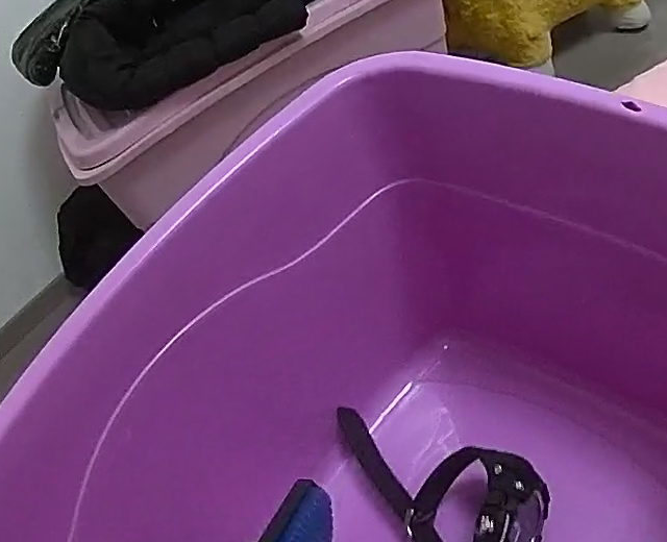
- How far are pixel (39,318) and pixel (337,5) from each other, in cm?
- Around 106.3cm.
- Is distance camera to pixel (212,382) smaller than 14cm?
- No.
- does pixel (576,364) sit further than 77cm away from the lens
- No.
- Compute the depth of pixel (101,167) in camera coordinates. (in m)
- Around 0.883m.
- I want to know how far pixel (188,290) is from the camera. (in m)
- Around 0.268m.
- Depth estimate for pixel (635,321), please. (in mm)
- Around 274mm.
